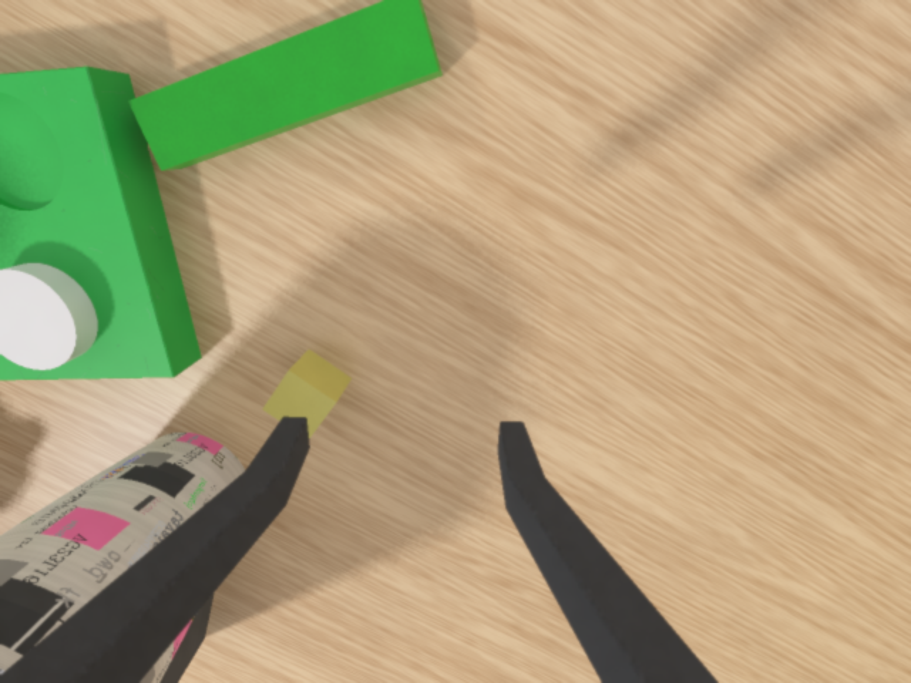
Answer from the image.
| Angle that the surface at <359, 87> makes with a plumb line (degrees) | 90° |
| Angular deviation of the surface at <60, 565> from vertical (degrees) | 4° |
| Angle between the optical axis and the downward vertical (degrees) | 22° |
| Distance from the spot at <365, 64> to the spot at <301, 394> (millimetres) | 124 mm |
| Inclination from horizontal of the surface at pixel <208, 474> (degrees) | 82° |
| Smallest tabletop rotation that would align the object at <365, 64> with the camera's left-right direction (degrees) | 17° |
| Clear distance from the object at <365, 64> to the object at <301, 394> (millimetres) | 84 mm |
